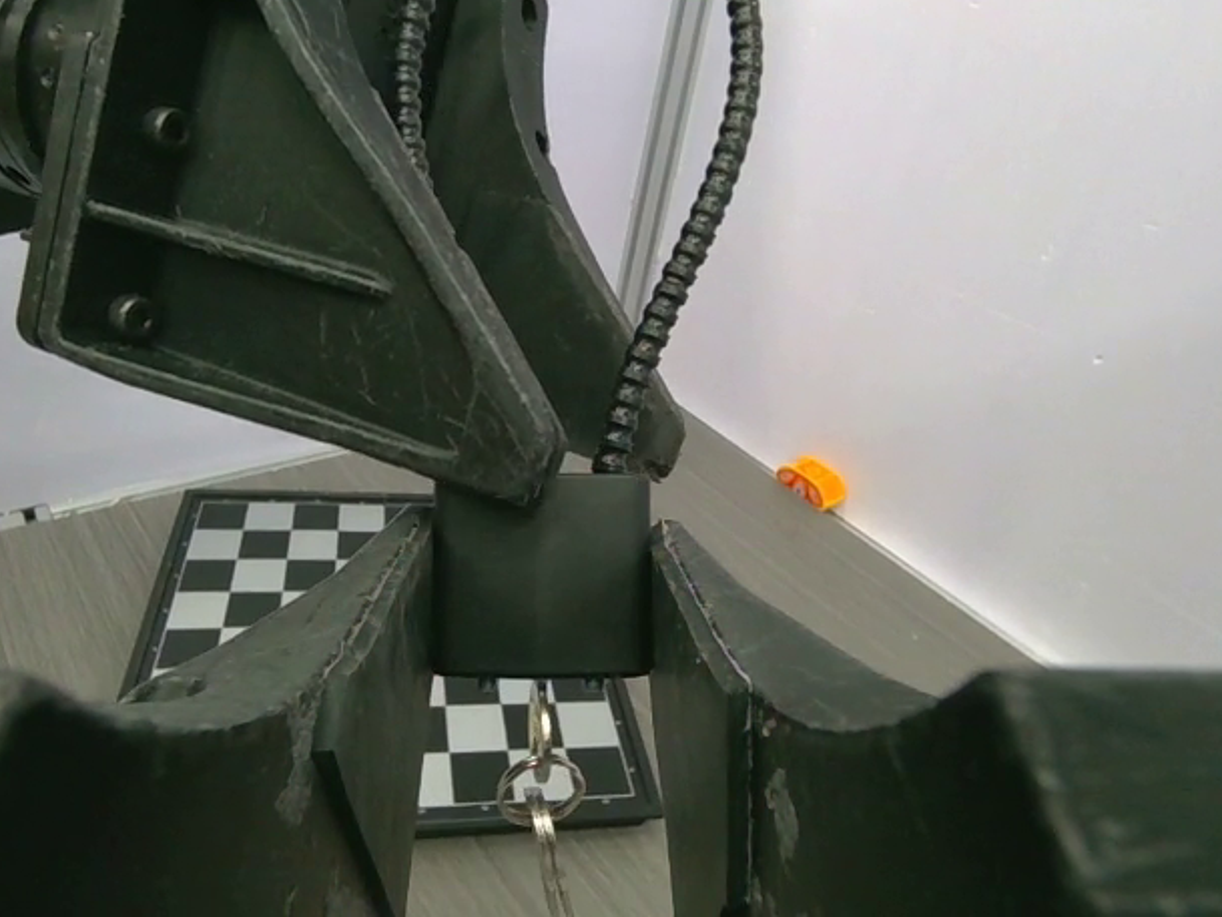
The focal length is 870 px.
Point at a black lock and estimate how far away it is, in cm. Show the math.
Location: (540, 566)
Edge pixels: (542, 498), (542, 677)
Apparent size = 677 - 498 = 179 px
Physical size ≈ 2.6 cm
Depth = focal length × physical size / apparent size = 870 × 2.6 / 179 = 12.6 cm
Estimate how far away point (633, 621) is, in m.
0.130
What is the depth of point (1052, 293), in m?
0.666
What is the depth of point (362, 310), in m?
0.129
